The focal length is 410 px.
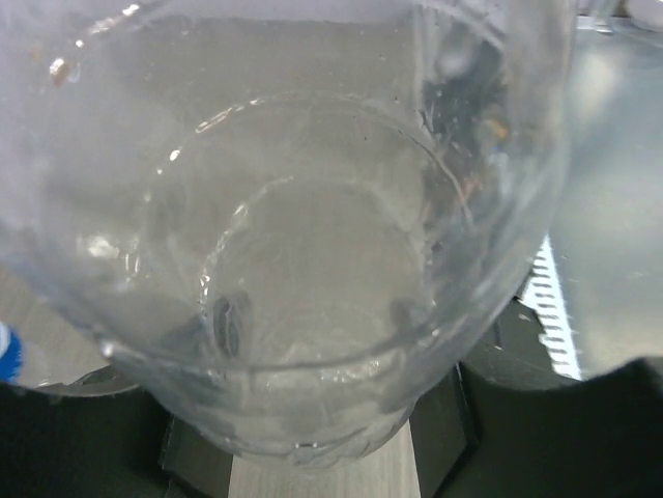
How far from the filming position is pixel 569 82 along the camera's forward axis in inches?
22.40

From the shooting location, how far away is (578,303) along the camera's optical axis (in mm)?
394

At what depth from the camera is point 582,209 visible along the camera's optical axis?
455 mm

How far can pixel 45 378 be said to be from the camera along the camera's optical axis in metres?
0.353

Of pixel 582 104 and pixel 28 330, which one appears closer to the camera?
pixel 28 330

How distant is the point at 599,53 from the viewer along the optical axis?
0.606 meters

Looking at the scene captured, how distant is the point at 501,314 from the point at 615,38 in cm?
53.3

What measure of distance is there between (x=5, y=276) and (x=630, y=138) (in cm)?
73.7

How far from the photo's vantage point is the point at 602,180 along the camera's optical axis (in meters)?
0.476

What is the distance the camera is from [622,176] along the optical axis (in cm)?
47.9

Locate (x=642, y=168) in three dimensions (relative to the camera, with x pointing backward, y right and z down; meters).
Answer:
(-0.486, 0.375, -0.100)

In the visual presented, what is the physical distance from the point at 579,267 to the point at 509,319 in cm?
10.5

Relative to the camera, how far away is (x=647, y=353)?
1.208 feet

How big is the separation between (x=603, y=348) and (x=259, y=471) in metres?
0.323

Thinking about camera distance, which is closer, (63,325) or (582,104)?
(63,325)

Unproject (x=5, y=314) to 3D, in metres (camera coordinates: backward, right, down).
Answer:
(-0.384, -0.313, 0.061)
